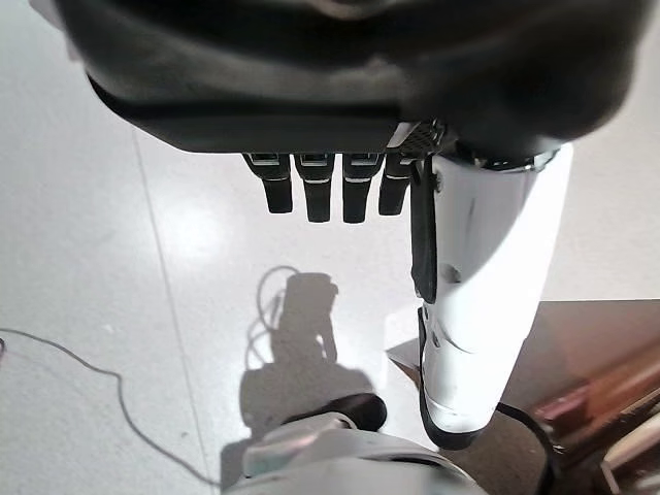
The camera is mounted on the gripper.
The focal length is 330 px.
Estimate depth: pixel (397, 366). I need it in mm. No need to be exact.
Approx. 536 millimetres
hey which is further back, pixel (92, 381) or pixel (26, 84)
Pixel (26, 84)
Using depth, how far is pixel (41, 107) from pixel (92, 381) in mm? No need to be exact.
Approx. 489 millimetres
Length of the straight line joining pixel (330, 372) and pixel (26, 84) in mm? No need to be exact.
Approx. 749 millimetres
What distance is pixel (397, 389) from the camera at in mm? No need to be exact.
Approx. 526 millimetres
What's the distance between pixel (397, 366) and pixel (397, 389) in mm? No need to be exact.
Approx. 33 millimetres
